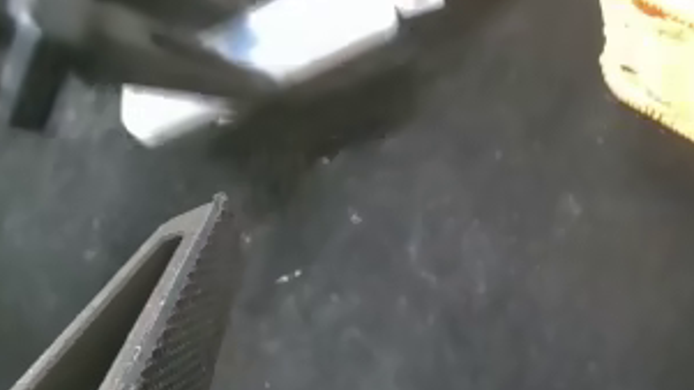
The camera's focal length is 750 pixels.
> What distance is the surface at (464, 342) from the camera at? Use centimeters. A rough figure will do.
26 cm.
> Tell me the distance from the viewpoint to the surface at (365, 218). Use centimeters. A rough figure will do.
31 cm.
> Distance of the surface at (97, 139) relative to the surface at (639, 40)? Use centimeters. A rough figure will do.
27 cm.
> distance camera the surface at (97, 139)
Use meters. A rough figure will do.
0.40 m.
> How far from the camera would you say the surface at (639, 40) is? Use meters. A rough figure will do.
0.26 m.
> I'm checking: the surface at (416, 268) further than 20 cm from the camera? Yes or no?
Yes.
